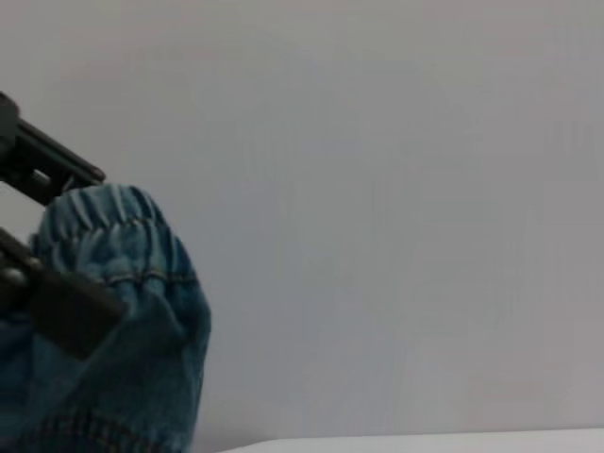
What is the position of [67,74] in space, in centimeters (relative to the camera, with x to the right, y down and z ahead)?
(-18.8, -12.0, 44.9)

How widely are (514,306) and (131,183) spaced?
310 millimetres

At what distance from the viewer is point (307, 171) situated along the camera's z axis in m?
0.44

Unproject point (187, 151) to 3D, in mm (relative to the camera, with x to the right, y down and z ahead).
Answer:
(-95, -60, 448)

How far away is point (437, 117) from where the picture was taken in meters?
0.42

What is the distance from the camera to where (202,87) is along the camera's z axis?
440 mm

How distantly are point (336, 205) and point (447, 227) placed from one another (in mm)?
86

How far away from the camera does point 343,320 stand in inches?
17.67

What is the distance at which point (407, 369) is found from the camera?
17.57 inches

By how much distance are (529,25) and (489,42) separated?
1.15 inches

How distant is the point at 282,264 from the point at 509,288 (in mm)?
172

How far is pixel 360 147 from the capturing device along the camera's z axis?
0.43 m

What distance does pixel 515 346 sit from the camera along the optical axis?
1.423 feet

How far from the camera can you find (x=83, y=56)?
0.45m

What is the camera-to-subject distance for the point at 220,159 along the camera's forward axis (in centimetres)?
44.6

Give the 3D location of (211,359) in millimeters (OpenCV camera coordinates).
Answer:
(-79, 107, 466)

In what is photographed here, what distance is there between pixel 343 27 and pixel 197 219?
183 millimetres

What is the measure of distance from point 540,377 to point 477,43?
0.823 ft
